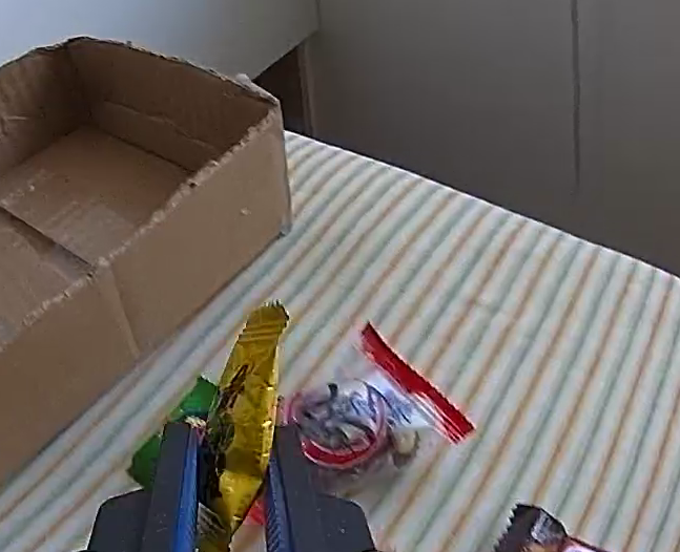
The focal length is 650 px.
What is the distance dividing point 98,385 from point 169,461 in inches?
5.44

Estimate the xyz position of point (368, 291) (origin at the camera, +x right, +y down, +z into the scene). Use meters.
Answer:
(0.012, 0.006, 0.265)

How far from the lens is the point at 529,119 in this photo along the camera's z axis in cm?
62.1

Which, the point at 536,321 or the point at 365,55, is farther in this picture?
the point at 365,55

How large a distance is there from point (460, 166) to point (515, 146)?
7.7 cm

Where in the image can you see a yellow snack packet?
[245, 427]

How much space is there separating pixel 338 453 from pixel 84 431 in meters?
0.100

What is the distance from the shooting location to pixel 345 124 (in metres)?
0.769

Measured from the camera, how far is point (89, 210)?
0.969ft

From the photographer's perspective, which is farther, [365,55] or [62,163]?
[365,55]

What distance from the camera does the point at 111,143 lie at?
338 mm

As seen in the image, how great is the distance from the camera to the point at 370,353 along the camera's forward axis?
22.8 centimetres

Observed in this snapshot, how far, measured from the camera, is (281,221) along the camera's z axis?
0.285 m

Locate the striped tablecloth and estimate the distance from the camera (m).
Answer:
(586, 333), 0.248 m

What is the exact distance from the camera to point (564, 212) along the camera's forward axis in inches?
26.10

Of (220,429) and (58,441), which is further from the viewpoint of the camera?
(58,441)

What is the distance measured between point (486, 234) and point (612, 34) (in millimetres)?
350

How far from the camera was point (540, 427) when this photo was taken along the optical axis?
0.726 ft

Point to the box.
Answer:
[219, 165]

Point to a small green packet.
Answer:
(187,411)

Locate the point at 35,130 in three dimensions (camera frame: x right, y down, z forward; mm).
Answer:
(-167, -83, 326)
